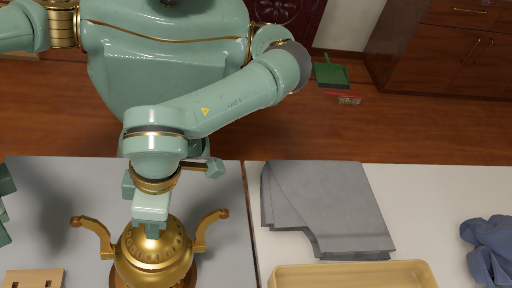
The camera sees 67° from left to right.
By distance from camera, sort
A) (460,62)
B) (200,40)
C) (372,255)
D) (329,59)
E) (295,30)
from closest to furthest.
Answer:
(200,40)
(372,255)
(295,30)
(460,62)
(329,59)

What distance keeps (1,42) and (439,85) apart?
261.8cm

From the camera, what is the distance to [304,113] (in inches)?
95.66

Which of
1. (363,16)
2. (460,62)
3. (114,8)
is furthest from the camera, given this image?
(363,16)

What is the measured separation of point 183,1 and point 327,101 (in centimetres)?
182.9

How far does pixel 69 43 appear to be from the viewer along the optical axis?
0.85 metres

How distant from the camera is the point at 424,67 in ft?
8.27

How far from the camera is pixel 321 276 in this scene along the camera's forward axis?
2.834 feet

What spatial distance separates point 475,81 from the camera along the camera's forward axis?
2.68 meters

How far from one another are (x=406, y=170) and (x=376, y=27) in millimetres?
1862

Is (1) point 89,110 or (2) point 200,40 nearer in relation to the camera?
(2) point 200,40

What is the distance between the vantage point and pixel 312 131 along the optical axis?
2334mm

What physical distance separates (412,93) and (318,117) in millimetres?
831

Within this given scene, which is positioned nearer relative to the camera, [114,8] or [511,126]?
[114,8]

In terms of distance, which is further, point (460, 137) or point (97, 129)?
point (460, 137)

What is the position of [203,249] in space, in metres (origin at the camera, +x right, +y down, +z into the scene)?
(-0.099, 0.198, 0.725)

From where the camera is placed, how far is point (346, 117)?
248.5 cm

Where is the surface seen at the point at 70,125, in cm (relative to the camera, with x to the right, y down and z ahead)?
(-96.2, -9.6, 200.3)

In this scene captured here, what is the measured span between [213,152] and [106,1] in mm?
1320

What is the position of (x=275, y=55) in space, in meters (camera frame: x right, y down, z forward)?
(0.030, -0.138, 0.603)

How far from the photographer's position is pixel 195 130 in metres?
0.48

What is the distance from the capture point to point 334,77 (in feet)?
9.01

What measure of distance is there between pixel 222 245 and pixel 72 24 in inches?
23.09
